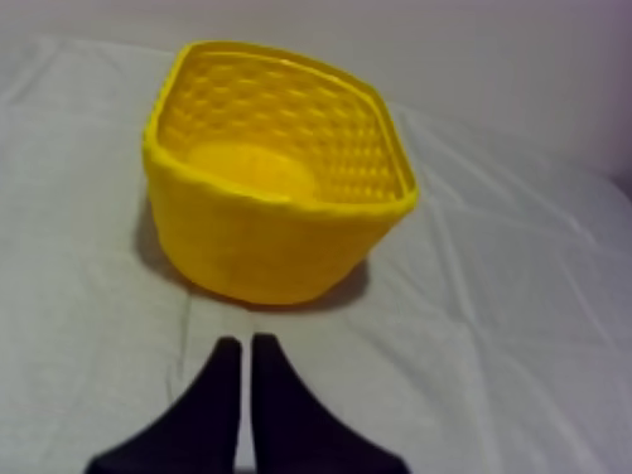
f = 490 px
**Question:** need width of the basket
**Answer:** Around 162 millimeters.

**Question:** Work out how far the basket is from the camera's viewpoint.
**Answer:** Around 288 millimeters.

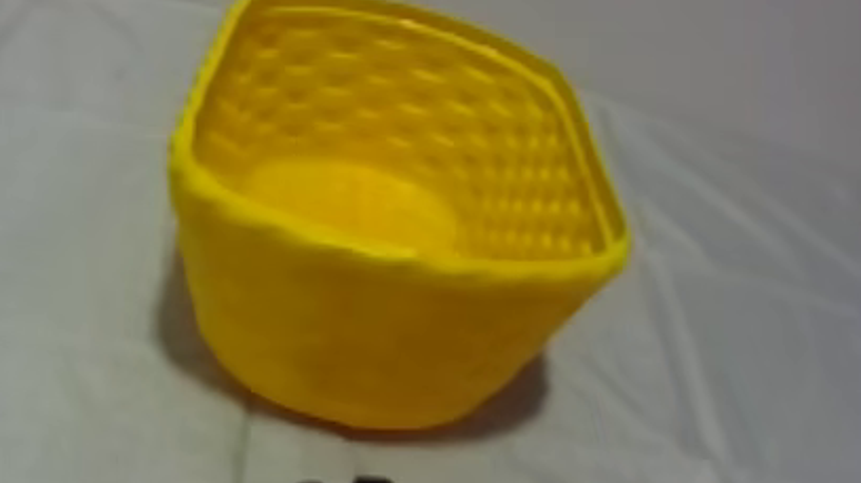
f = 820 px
**Question:** need width of the yellow basket
**Answer:** Around 163 millimeters.

**Question:** Work out how far the yellow basket is from the camera's viewpoint.
**Answer:** Around 289 millimeters.

